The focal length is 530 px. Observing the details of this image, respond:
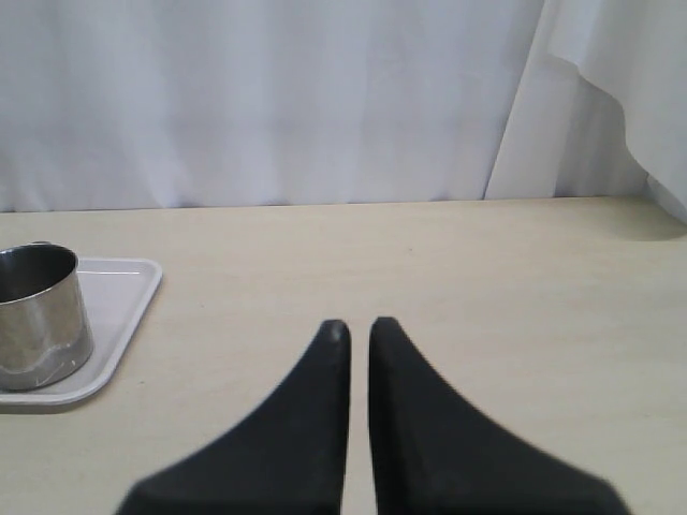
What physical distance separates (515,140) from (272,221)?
0.35 meters

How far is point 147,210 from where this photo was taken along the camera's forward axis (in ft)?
2.26

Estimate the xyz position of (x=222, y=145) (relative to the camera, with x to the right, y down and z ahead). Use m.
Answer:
(-0.152, -0.116, 0.670)

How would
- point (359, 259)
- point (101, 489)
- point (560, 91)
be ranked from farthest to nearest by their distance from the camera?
point (560, 91) → point (359, 259) → point (101, 489)

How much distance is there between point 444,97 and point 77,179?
0.47m

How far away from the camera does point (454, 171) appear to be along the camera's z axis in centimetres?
73.6

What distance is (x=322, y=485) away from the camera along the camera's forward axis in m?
0.06

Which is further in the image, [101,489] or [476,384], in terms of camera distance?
[476,384]

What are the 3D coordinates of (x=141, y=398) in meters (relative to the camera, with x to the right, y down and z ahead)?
(-0.148, 0.118, 0.391)

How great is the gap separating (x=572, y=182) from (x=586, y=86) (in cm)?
14.0

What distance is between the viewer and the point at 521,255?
2.016 feet

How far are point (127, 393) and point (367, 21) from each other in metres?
0.47

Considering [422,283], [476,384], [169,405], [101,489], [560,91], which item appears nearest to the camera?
[101,489]

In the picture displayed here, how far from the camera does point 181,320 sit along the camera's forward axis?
479 millimetres

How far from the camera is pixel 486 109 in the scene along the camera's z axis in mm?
696

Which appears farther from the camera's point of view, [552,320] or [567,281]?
[567,281]

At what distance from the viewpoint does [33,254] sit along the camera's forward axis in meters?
0.43

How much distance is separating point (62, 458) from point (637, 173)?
2.570ft

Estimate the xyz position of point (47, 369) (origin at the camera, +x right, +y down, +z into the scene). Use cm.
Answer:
(-21.7, 9.7, 39.3)

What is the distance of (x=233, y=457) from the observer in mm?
62

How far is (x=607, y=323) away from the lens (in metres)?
0.50

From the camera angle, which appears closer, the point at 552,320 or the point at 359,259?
the point at 552,320
